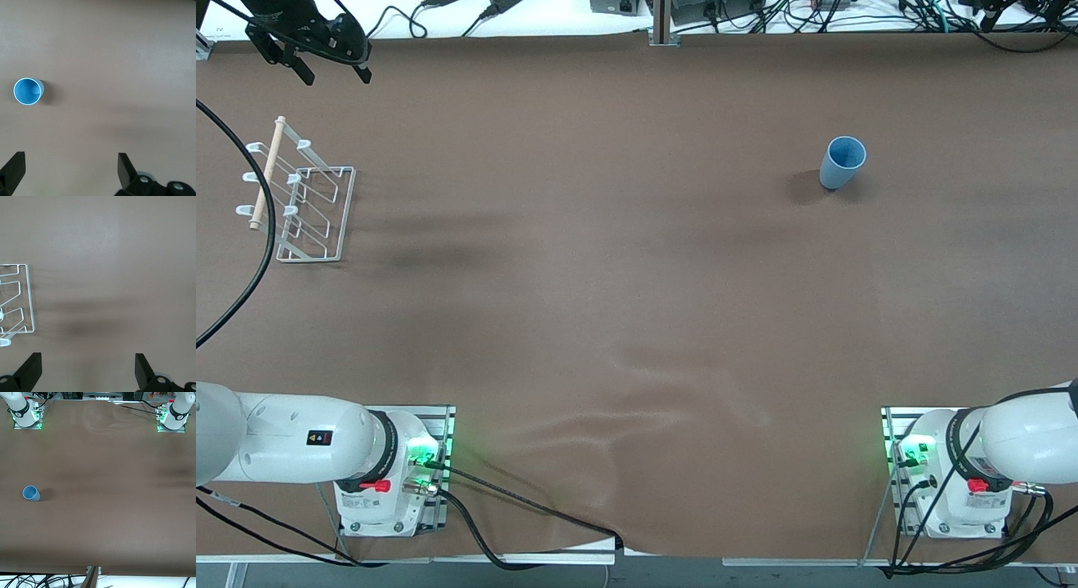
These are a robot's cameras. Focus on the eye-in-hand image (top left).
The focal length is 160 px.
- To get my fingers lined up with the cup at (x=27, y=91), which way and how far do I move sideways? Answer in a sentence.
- The horizontal offset in the image from the tool tip to the cup at (x=27, y=91) is 0.172 m to the left.
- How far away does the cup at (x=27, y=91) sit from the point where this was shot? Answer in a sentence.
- The distance between the lens and the cup at (x=27, y=91) is 0.529 m.
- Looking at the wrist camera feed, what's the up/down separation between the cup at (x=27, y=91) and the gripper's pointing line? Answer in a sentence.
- In the gripper's frame, the cup at (x=27, y=91)'s up/down displacement from the approach line is 0.040 m up.
